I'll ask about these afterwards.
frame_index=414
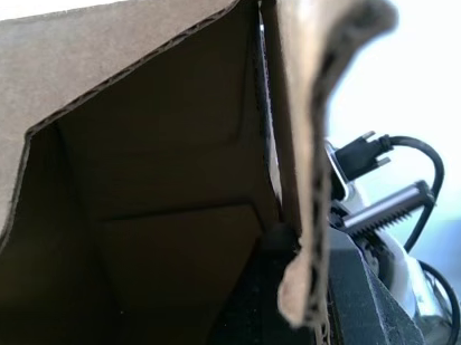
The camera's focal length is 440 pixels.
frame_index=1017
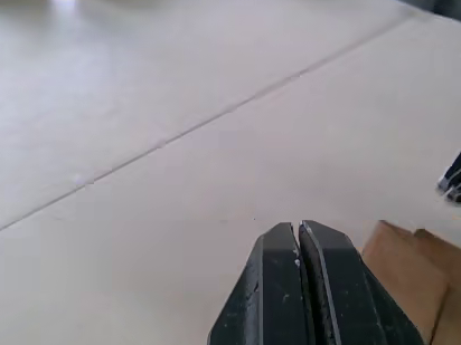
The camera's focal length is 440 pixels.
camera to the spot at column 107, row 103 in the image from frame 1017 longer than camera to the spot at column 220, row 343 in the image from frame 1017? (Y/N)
Y
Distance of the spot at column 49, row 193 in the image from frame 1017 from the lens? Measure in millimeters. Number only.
269
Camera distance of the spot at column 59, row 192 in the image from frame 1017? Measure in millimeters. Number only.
271
